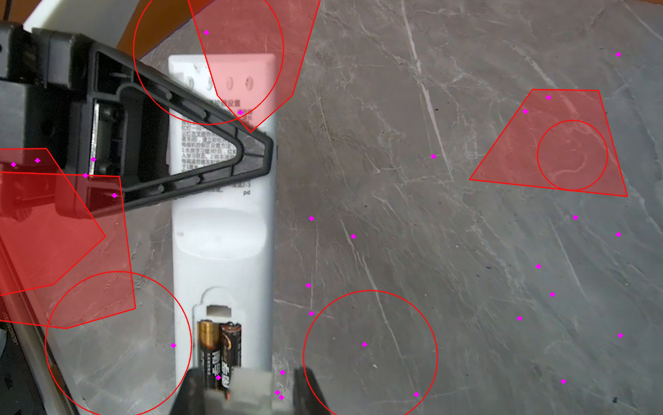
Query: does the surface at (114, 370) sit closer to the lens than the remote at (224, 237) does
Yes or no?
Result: no
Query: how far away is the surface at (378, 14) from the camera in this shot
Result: 50.9 cm
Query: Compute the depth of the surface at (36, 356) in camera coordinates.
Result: 30.4 cm
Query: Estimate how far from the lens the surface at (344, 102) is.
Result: 43.3 cm
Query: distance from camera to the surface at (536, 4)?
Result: 48.6 cm
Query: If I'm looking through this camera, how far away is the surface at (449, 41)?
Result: 46.9 cm
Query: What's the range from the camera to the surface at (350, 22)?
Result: 50.7 cm
